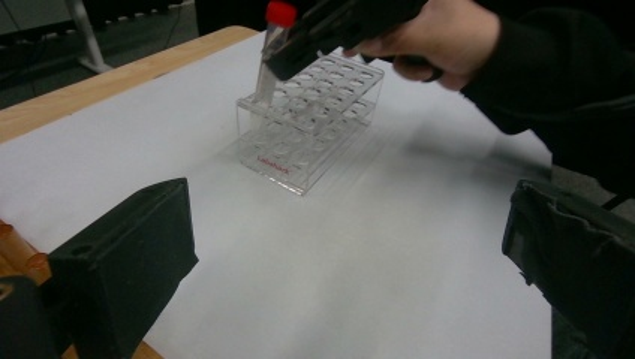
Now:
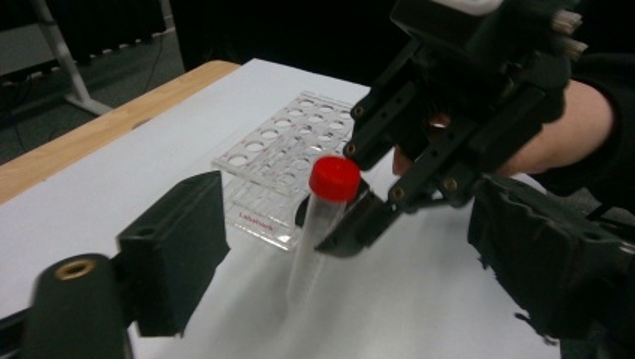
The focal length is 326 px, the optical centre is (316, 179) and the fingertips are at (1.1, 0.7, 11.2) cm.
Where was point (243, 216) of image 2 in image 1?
[261, 159]
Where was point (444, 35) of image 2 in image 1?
out of view
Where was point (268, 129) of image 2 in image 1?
[291, 80]
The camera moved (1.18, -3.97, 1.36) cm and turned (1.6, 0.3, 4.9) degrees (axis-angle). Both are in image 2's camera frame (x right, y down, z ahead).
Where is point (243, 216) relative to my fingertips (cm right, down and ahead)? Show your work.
In image 1: (261, 159)
Lens distortion: small
Without the rotation = (261, 159) rotated by (-1.6, -0.3, -4.9) degrees = (258, 173)
Shift in y = 173 - 216 = -43 px
Pixels from centre = 173 - 179 = -6 px
Depth = (focal length · move down - pixels from centre · move ahead) / shift = (326 · (-3.97) - (-6) · 1.36) / (-43) = (-1294.22 - (-8.16)) / (-43) = -1286.06 / (-43) = 29.9 cm
Right of the camera = (x - centre x) · depth / focal length = (243 - 316) · 29.9 / 326 = -6.7 cm
Down from the camera = (y - centre y) · depth / focal length = (216 - 179) · 29.9 / 326 = 3.4 cm
From the fingertips = (right, down, depth) - fingertips = (-6.7, 3.4, 29.9) - (1.1, 0.7, 11.2) = (-7.8, 2.7, 18.7) cm
Between the fingers? no
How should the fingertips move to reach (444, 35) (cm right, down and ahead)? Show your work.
In image 1: out of view, so can't triangulate
Depth ≈ 12.6 cm
Right of the camera = (x - centre x) · depth / focal length = (444 - 316) · 12.6 / 326 = 4.9 cm
Down from the camera = (y - centre y) · depth / focal length = (35 - 179) · 12.6 / 326 = -5.6 cm
From the fingertips = (right, down, depth) - fingertips = (4.9, -5.6, 12.6) - (1.1, 0.7, 11.2) = (3.8, -6.3, 1.4) cm
Between the fingers? no
